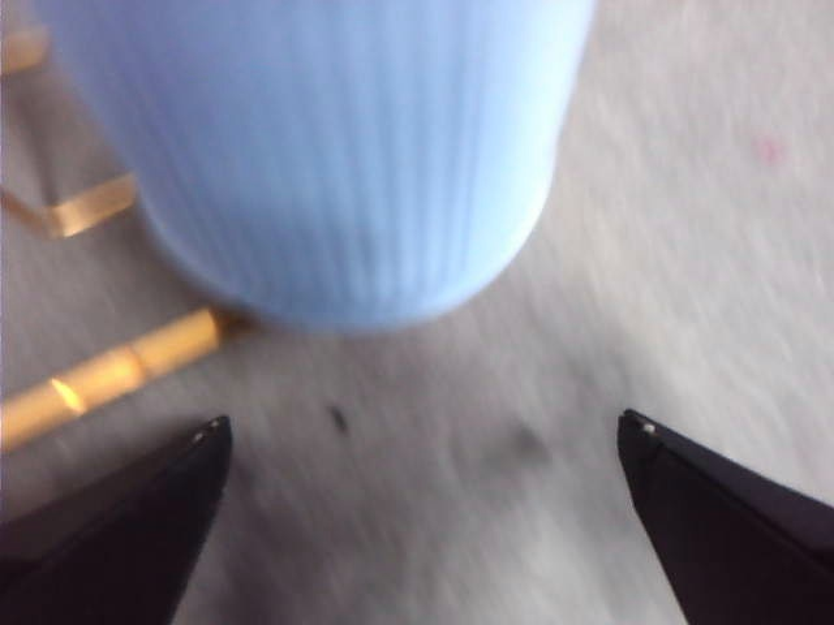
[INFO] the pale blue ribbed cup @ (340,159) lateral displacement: left by 0.011m
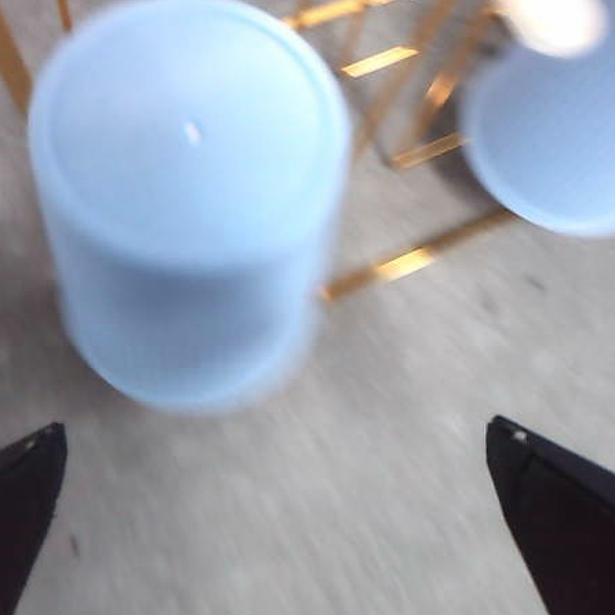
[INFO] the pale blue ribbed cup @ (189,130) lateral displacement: left by 0.016m
